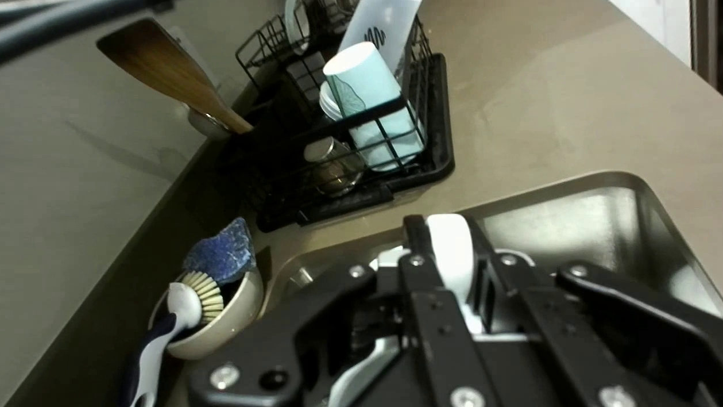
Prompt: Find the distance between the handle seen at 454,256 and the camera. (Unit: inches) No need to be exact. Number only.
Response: 6

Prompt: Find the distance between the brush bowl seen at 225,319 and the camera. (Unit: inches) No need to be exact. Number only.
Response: 17

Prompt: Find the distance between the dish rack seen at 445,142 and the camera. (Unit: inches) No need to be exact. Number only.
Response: 21

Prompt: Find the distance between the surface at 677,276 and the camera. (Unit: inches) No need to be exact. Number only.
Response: 13

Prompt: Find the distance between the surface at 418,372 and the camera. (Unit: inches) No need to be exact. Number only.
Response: 3

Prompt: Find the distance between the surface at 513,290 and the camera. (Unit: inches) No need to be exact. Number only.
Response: 4

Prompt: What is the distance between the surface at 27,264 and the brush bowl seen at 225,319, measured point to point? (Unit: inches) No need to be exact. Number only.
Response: 8

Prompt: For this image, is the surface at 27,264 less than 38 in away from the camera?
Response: yes

